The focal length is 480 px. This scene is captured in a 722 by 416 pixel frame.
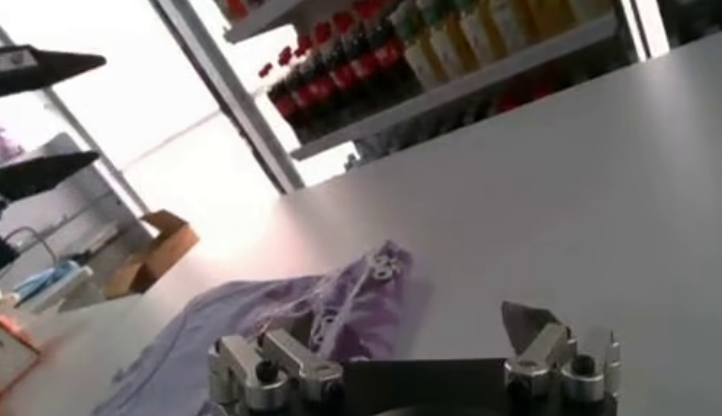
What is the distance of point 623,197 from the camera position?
0.302m

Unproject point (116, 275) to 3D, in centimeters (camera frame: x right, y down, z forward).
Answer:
(-137.7, 38.4, 282.8)

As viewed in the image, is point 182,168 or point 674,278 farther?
point 182,168

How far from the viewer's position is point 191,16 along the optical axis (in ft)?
6.750

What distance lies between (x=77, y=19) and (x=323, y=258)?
244.0 cm

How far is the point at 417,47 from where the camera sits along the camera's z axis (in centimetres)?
107.7

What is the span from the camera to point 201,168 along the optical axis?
8.499 ft

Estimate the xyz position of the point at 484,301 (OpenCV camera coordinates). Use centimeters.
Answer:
(7.8, 5.9, 29.6)

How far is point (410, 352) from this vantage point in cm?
29.4

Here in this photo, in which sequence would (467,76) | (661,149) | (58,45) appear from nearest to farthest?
(661,149) → (467,76) → (58,45)

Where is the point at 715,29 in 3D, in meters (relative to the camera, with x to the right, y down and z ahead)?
(0.710, -0.357, 0.910)

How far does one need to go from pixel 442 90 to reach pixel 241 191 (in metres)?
1.686

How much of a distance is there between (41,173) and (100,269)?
3009 millimetres

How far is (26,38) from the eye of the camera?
2.588 meters

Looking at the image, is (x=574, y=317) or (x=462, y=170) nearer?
(x=574, y=317)

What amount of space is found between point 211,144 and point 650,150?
7.701 ft

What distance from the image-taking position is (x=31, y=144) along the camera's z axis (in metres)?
2.915

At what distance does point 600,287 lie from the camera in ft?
0.823

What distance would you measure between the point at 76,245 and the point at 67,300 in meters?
2.001

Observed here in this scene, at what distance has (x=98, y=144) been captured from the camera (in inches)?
112.50

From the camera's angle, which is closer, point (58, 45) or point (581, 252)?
point (581, 252)

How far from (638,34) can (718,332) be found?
75.4 centimetres

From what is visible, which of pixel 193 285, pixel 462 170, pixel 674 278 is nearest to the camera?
pixel 674 278
